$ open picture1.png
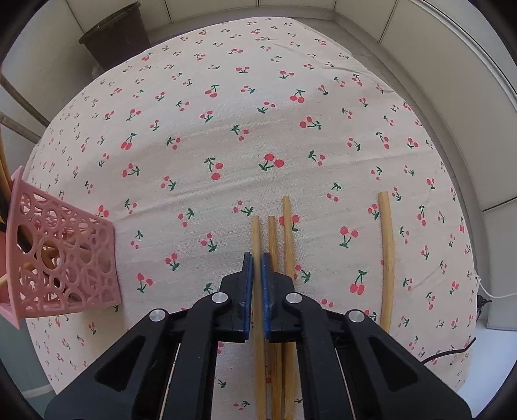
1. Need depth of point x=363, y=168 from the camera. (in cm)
About 14.1 cm
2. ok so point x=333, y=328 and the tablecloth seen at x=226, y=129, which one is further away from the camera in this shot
The tablecloth seen at x=226, y=129
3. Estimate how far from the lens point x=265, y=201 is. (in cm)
About 13.5 cm
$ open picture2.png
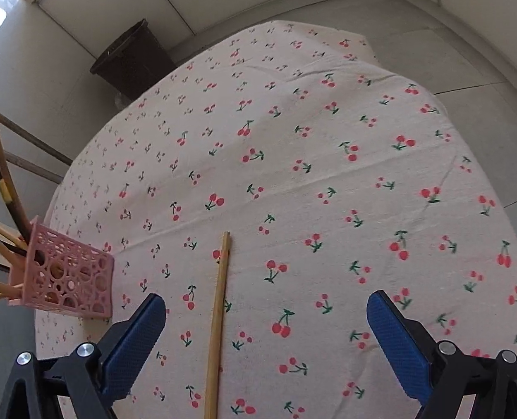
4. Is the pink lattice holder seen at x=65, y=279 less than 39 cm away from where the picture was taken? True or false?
True
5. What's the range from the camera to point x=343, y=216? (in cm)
About 15.7 cm
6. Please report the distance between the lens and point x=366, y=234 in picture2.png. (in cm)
About 14.6 cm
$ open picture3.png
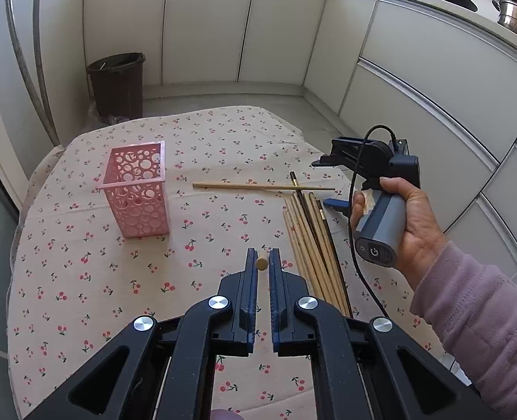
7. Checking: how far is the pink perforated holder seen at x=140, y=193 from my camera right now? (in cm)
About 23.9 cm
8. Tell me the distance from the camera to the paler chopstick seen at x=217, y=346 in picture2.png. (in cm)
About 15.5 cm
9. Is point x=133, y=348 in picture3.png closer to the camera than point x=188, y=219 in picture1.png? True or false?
True
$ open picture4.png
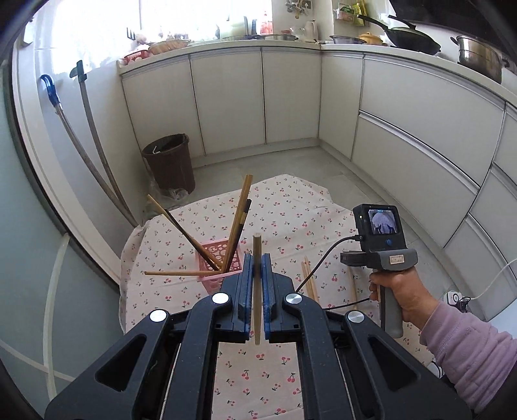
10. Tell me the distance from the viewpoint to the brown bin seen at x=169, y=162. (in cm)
About 87.2 cm
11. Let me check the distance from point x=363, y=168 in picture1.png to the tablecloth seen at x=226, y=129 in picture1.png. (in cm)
About 11.2 cm
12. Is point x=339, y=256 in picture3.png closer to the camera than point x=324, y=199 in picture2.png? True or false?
False
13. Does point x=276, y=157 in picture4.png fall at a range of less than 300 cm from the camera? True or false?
True
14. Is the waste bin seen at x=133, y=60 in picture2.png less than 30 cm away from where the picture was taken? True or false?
False
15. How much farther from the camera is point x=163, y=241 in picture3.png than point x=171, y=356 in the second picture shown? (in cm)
13.5 cm
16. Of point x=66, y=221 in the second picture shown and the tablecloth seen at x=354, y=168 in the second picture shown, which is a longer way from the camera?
Point x=66, y=221 in the second picture shown
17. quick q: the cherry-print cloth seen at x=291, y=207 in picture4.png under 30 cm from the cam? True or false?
False
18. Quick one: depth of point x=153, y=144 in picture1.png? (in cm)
About 14.1 cm
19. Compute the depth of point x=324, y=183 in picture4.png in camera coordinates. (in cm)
About 107.2 cm
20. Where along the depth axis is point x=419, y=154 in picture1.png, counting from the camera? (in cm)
About 14.7 cm
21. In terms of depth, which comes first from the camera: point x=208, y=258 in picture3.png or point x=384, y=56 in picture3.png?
Point x=208, y=258 in picture3.png
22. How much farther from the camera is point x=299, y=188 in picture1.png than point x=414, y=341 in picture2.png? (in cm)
7.1 cm
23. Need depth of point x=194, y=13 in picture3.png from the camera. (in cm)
About 78.8 cm
